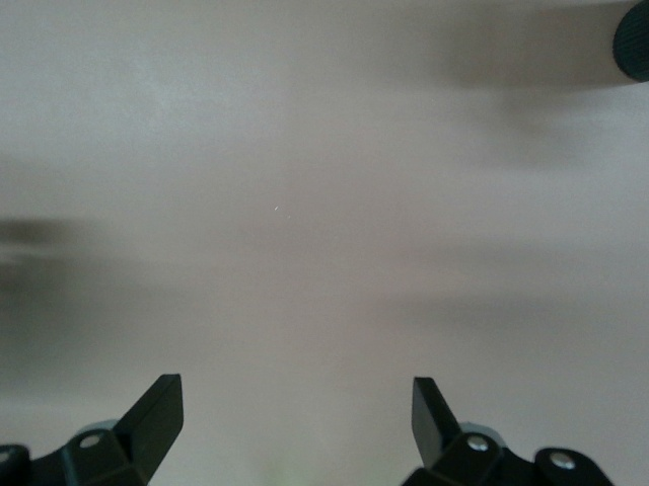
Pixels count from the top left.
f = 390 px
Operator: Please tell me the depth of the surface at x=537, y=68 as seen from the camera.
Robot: Roughly 49 cm from the viewpoint.
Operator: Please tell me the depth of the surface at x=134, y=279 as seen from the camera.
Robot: Roughly 57 cm from the viewpoint.
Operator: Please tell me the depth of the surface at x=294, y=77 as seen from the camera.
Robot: Roughly 50 cm from the viewpoint.
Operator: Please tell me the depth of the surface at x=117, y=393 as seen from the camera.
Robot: Roughly 61 cm from the viewpoint.
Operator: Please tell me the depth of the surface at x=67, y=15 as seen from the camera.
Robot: Roughly 49 cm from the viewpoint.
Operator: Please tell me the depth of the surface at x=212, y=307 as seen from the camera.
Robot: Roughly 57 cm from the viewpoint.
